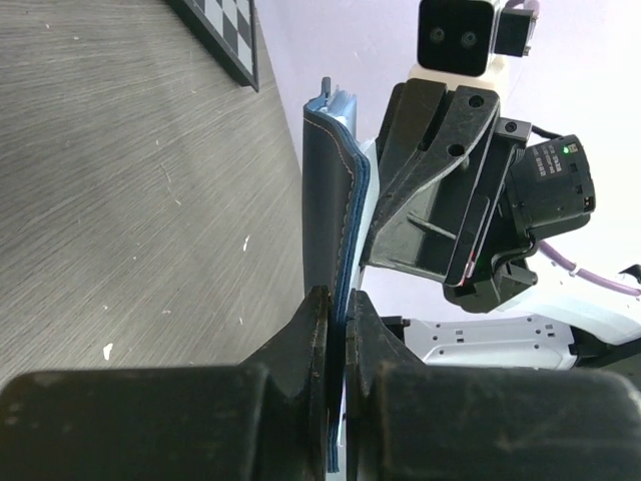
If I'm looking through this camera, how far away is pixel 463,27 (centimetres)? 22.6 centimetres
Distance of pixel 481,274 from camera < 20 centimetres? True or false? False
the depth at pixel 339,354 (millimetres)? 116 millimetres
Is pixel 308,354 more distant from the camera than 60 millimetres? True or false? True
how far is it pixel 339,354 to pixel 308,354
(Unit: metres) 0.030 metres
